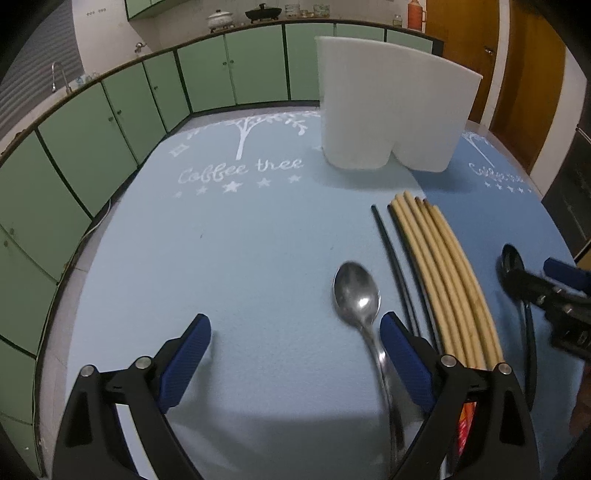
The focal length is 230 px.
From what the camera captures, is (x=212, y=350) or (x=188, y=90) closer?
(x=212, y=350)

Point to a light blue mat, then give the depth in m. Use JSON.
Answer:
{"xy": [221, 240], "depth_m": 0.160}

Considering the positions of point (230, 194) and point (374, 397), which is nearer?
point (374, 397)

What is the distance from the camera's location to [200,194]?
192mm

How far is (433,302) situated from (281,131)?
9.63 inches

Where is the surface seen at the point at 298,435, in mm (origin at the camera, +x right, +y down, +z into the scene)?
(2, 94, 87)

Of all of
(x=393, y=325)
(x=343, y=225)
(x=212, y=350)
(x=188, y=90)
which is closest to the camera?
(x=393, y=325)

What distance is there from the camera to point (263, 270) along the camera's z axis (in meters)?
0.144

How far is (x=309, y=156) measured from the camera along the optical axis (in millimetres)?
215

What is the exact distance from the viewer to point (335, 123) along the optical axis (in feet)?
0.548

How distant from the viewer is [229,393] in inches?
3.99

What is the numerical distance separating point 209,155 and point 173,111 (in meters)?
1.836

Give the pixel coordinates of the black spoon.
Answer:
(511, 258)

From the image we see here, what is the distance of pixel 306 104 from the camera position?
1.581m

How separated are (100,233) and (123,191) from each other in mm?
346

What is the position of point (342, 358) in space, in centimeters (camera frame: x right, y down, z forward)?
(2.6, 5.8, 11.0)

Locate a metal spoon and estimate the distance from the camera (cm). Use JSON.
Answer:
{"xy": [356, 291], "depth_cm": 12.3}

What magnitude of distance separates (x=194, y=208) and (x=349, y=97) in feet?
0.518

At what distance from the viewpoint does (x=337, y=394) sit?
0.099m

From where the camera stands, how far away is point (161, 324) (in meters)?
0.125

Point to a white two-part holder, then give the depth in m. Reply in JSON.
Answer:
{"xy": [391, 107], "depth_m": 0.146}
